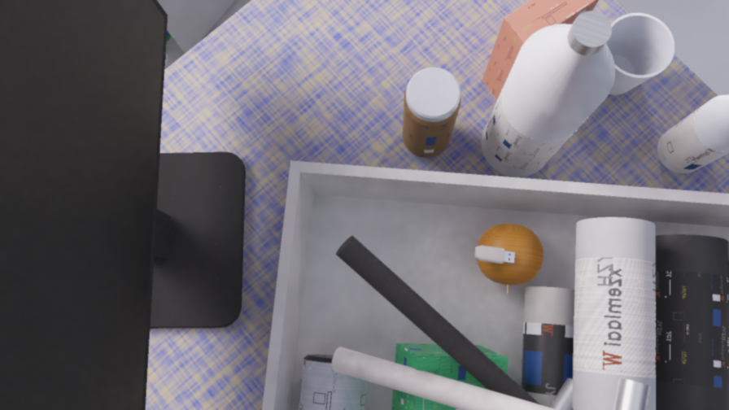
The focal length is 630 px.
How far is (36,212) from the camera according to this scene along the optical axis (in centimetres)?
47.3

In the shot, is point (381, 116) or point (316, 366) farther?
point (381, 116)

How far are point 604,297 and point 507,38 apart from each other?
0.934ft

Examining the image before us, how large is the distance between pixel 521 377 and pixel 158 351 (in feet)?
1.416

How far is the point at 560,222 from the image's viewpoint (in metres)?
0.772

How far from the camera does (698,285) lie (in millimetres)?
662

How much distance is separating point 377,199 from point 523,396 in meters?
0.289

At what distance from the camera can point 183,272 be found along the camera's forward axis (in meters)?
0.775

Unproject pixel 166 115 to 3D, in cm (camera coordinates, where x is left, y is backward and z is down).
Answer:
(25.9, -82.6, -11.7)

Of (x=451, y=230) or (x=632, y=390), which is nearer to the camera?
(x=632, y=390)

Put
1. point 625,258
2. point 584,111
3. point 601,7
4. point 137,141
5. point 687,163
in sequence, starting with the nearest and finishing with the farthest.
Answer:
point 584,111 < point 625,258 < point 137,141 < point 687,163 < point 601,7

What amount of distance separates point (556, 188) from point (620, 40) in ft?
0.808

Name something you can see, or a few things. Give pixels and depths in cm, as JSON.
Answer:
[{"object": "cup", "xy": [639, 50], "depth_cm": 78.0}, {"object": "bottle", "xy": [549, 93], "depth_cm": 54.8}, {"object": "jar", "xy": [430, 111], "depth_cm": 65.0}, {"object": "plug", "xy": [494, 255], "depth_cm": 68.3}]

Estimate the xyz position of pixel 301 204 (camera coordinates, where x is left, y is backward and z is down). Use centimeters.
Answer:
(7.0, -70.3, 0.0)

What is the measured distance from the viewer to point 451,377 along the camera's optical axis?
25.25 inches

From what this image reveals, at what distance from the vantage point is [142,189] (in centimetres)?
67.6

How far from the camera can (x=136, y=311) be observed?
0.654 metres

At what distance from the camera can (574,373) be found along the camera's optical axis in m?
0.626
